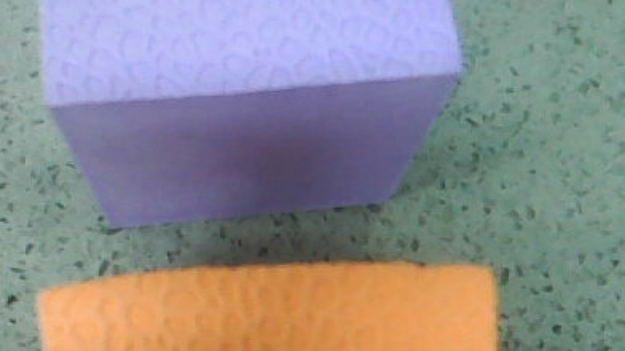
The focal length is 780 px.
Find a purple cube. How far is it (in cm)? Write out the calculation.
Location: (252, 48)
Endpoints: (43, 61), (458, 42)
Span in pixels = √((458 - 43)² + (61 - 42)²) = 415 px
Real span ≈ 5.9 cm
Depth = focal length · real span / span in pixels = 780 · 5.9 / 415 = 11.1 cm
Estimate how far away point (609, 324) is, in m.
0.163
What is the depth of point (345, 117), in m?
0.122
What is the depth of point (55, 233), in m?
0.164
